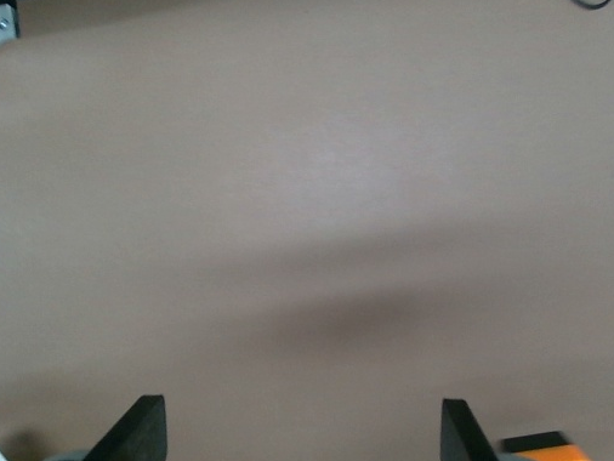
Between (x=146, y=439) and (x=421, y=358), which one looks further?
(x=421, y=358)

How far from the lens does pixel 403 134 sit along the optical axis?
0.51 meters

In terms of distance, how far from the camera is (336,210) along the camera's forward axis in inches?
20.59

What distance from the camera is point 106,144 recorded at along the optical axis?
544mm

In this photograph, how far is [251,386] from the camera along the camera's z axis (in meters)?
0.55

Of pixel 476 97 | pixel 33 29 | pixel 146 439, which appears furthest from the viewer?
pixel 33 29

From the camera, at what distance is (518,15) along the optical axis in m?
0.49

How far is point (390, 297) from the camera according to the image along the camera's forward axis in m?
0.52

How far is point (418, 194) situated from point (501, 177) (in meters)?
0.09

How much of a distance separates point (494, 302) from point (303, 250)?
0.22 meters

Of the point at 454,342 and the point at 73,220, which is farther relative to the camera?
the point at 73,220

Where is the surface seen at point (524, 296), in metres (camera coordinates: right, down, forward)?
(0.245, 0.074, 0.508)

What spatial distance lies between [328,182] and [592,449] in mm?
433

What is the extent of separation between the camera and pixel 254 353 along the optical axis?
0.55 m

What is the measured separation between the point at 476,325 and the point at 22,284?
0.53 m

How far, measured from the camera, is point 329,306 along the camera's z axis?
0.53 metres

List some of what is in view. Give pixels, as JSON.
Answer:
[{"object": "orange cube", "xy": [549, 456]}]

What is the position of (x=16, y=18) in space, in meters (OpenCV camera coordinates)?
(-0.321, -0.234, 0.544)
